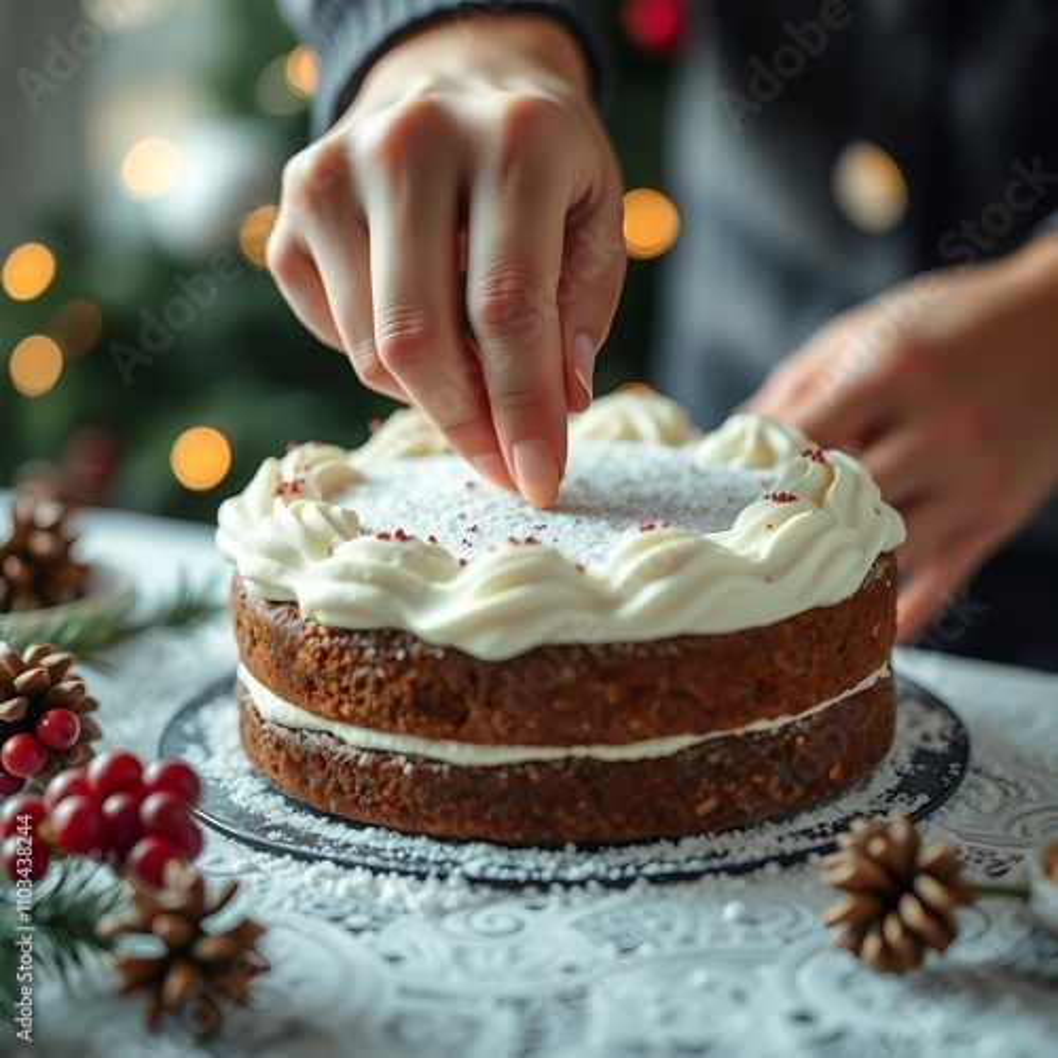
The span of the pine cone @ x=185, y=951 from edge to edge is 4cm.
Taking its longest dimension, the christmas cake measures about 19cm.
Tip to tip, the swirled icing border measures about 20cm.
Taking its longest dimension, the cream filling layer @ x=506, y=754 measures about 18cm.
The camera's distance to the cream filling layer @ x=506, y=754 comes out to 66cm.
